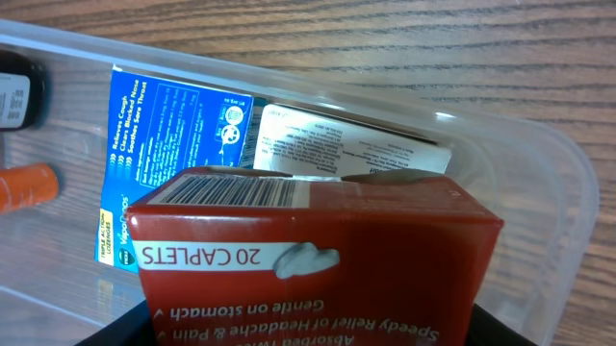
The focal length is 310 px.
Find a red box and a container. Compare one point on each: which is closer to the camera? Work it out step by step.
Red box: at (290, 260), depth ≈ 5.5 cm
Container: at (521, 166), depth ≈ 16.0 cm
Comparison: 5.5 < 16.0
Answer: red box
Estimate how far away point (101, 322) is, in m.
0.24
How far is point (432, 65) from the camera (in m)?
0.16
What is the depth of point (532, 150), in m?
0.16
